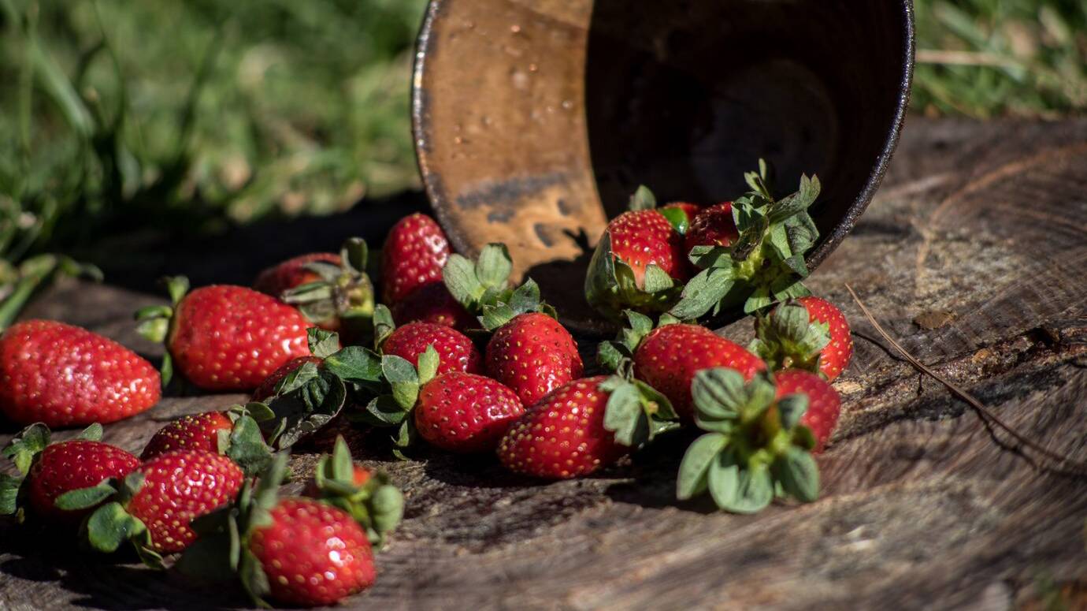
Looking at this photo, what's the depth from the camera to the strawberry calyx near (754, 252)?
413mm.

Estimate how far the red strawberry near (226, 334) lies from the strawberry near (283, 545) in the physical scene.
130mm.

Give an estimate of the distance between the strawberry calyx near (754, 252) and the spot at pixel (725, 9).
137mm.

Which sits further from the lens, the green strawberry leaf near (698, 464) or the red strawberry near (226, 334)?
The red strawberry.

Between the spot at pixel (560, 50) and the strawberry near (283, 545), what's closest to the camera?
The strawberry near (283, 545).

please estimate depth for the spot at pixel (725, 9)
522mm.

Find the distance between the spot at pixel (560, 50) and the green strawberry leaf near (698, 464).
209mm.

